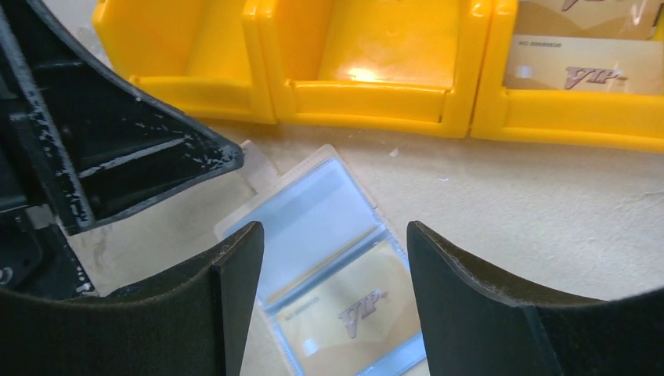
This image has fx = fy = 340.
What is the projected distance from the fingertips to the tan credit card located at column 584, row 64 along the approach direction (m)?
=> About 0.112 m, forward only.
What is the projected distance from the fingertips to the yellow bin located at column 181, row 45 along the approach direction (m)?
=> About 0.190 m, forward only.
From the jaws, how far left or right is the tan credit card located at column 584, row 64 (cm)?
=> I'd say 15.5 cm to the right.
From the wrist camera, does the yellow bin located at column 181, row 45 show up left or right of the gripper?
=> I'm going with left.
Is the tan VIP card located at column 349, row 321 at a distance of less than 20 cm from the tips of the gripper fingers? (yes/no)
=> Yes.
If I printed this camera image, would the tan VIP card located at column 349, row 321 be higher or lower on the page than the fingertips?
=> In the camera image, the tan VIP card located at column 349, row 321 appears lower than the fingertips.
